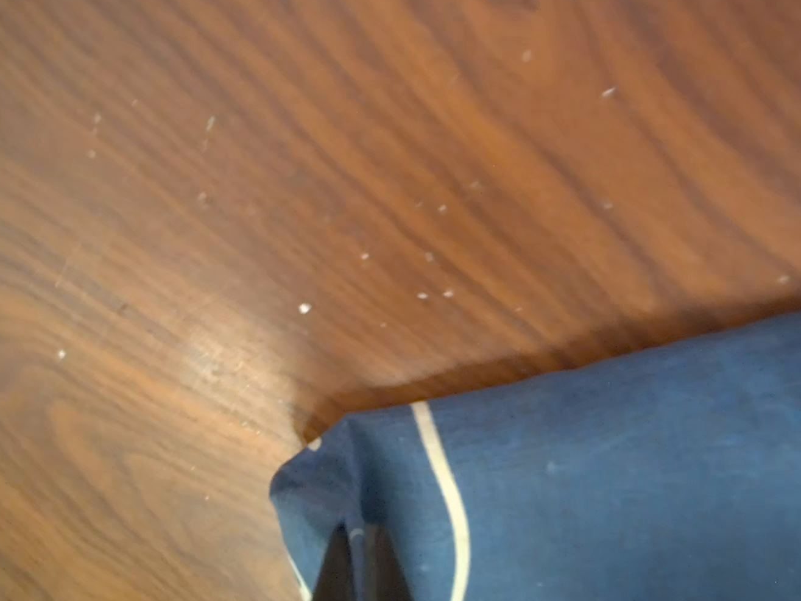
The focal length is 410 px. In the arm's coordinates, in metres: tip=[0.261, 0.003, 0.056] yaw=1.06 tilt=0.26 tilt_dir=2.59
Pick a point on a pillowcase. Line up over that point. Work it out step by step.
Pillowcase: pixel (658, 475)
Spot straight below the gripper: (354, 429)
Gap right in the image ≈ 0.095 m
Gap up in the image ≈ -0.012 m
Image right, in the arm's axes = (cos(yaw), sin(yaw)) = (cos(1.06), sin(1.06)) = (0.489, 0.872)
Image up, in the arm's axes = (-sin(yaw), cos(yaw)) = (-0.872, 0.489)
Move = gap right × image right + gap up × image up = 0.095 × (0.489, 0.872) + (-0.012) × (-0.872, 0.489) = (0.057, 0.077) m
New position = tip + move = (0.261, 0.003) + (0.057, 0.077) = (0.318, 0.080) m
Length of the move = √(0.057² + 0.077²) = 0.096 m
Lined up before the move (within 0.02 m)? 0.096 ≥ 0.02, so no
